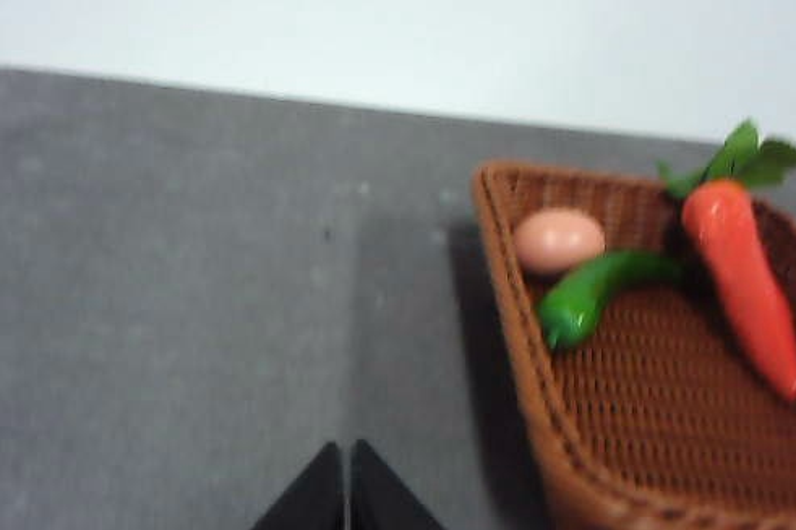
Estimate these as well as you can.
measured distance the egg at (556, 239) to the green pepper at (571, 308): 2.9 inches
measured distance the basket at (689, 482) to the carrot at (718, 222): 6.8 inches
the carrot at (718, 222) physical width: 1.2 inches
